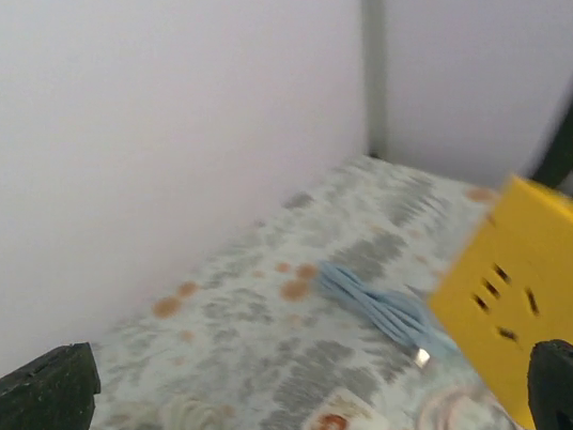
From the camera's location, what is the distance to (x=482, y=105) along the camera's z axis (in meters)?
0.78

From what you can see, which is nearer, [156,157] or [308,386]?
[308,386]

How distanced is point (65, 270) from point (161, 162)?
0.18 metres

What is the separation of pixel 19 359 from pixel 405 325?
0.46 m

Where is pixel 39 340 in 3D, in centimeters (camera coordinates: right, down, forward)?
(-29.9, 15.2, 56.9)

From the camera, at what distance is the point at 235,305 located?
643 mm

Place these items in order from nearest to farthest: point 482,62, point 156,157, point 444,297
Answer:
1. point 444,297
2. point 156,157
3. point 482,62

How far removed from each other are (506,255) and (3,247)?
514mm

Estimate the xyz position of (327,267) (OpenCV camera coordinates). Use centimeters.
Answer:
(5.9, 7.4, 65.3)

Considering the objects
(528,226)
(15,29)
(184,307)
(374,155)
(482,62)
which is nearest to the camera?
(528,226)

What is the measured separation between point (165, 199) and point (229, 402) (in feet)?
0.91

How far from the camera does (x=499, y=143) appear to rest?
788 mm

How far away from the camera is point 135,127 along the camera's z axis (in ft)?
1.87

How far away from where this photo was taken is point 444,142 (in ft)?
2.84

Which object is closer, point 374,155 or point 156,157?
point 156,157

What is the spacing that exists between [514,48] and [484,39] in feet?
0.16

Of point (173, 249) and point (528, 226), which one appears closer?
point (528, 226)

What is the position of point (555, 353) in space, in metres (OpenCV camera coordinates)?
(0.049, 0.025, 0.084)

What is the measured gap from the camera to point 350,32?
0.81 meters

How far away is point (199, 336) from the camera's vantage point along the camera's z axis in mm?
606

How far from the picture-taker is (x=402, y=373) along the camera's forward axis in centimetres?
51.6

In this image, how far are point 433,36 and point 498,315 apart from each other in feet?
2.40

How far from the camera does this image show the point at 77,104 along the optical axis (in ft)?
1.67
